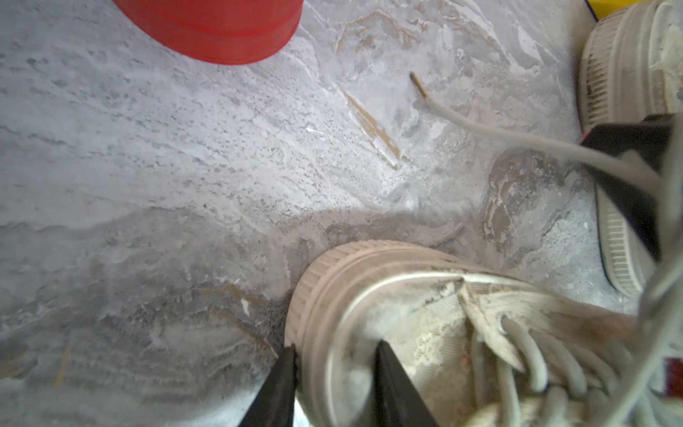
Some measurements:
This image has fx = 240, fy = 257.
Prompt: which one closer to camera, the point at <568, 156> or the point at <333, 23>?
Response: The point at <333, 23> is closest.

Prompt: what depth is the point at <191, 118> at
Response: 10.4 cm, roughly.

Prompt: Could you work out the distance between the point at <464, 211> and the point at <487, 212>?
Response: I get 2.2 cm.

Prompt: What's the camera's distance to the point at <153, 219>?
Response: Around 9.7 cm.

